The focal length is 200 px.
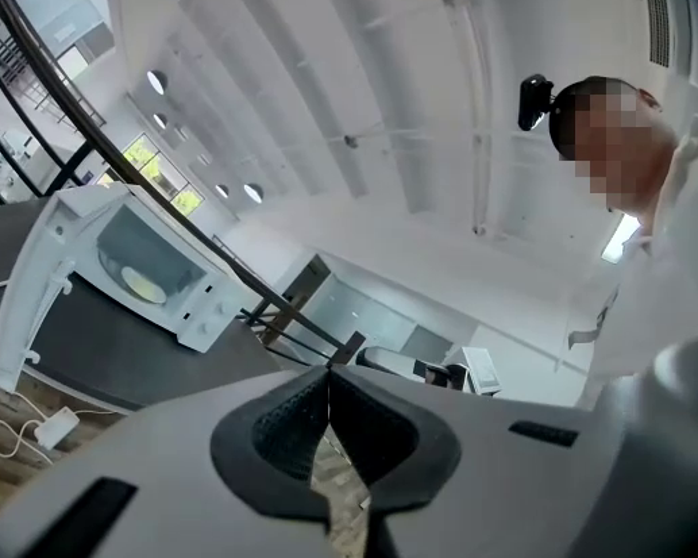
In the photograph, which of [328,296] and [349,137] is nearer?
[349,137]

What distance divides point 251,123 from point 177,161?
3231mm

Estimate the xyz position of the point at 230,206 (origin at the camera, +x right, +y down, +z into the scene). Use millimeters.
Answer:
(-4267, -2623, 6399)

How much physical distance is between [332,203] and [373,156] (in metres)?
1.895

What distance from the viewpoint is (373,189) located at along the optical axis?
400.0 cm

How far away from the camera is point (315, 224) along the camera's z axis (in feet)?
15.375

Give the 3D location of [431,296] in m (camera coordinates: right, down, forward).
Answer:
(1.147, 0.251, 2.790)

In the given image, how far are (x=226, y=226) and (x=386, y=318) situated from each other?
6.356 m

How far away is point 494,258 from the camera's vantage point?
2675 mm

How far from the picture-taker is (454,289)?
2702 millimetres

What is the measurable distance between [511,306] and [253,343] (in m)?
2.861

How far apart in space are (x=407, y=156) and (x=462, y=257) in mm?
1765

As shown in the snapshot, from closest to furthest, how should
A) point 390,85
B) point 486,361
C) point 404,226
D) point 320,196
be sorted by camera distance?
point 486,361
point 390,85
point 404,226
point 320,196

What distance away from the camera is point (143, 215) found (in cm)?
34.0

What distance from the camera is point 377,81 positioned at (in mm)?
1962

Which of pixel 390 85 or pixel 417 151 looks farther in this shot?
pixel 417 151

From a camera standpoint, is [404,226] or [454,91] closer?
[454,91]

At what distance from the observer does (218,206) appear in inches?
242.89

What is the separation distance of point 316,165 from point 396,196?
203.3cm

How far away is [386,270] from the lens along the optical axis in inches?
129.69

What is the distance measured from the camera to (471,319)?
2.471 metres

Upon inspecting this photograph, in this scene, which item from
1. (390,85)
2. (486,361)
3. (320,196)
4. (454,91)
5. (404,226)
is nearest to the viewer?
(486,361)

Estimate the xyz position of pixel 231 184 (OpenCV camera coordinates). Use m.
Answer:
(-4.085, -3.312, 6.060)
